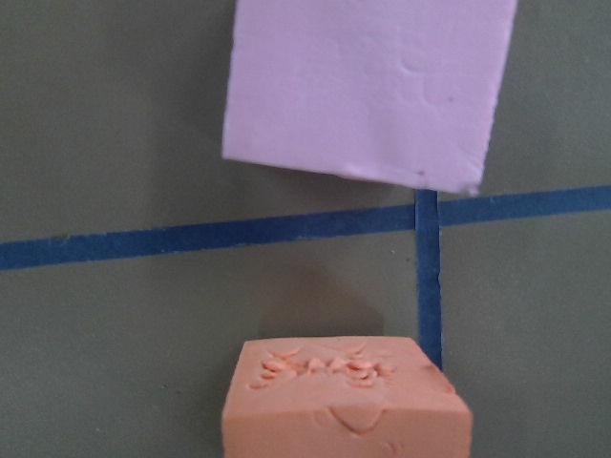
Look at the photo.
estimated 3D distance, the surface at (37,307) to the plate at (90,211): not in view
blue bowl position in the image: not in view
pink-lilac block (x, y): (368,87)
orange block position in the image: (347,409)
